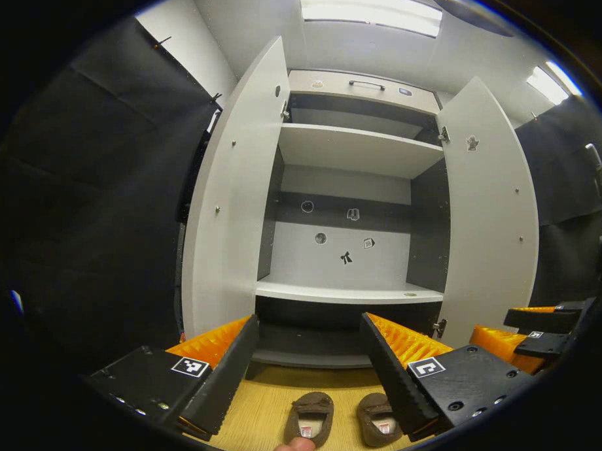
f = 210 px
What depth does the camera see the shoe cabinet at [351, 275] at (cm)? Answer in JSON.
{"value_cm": 67.5}
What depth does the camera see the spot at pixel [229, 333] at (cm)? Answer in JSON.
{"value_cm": 12.1}
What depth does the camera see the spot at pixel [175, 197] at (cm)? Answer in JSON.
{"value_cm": 97.7}
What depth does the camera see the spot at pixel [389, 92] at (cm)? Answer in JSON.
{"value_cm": 52.0}
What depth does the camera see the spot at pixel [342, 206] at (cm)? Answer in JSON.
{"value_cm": 69.5}
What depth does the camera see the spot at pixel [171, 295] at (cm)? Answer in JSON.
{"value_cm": 93.8}
